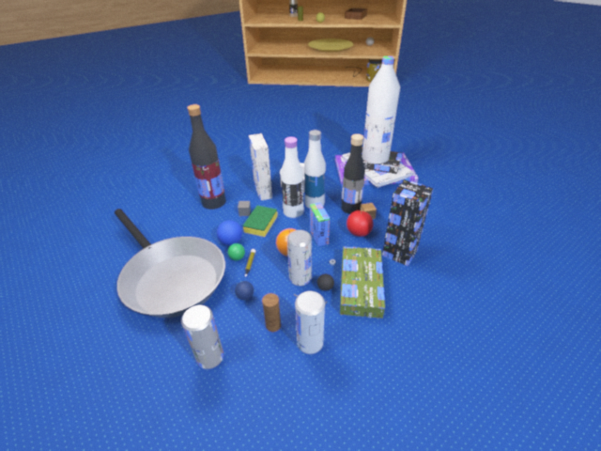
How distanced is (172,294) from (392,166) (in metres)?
0.759

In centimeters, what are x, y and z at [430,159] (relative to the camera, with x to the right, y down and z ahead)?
(46.9, -23.9, 128.5)

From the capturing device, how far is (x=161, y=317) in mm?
773

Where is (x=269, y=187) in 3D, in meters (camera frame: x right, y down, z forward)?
(-0.093, -0.116, 1.089)

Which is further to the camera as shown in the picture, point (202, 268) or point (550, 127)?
point (550, 127)

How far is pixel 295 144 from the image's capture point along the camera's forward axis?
0.914 metres

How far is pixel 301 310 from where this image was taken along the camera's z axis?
0.628 meters

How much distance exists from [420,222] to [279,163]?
627 millimetres

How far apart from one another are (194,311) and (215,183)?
1.603 feet

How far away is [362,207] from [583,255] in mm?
565

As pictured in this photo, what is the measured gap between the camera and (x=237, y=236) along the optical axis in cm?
92.1

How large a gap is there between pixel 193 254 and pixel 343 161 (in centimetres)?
61.7

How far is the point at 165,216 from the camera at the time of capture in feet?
3.466

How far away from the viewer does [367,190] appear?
1.142 metres

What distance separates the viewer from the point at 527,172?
1206 mm

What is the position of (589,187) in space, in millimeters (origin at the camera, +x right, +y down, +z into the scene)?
(916, -121, 1132)

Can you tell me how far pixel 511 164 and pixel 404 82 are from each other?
0.893m

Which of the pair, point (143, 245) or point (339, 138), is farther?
point (339, 138)

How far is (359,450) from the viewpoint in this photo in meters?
0.576

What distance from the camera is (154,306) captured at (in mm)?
799

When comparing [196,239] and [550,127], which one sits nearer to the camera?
[196,239]
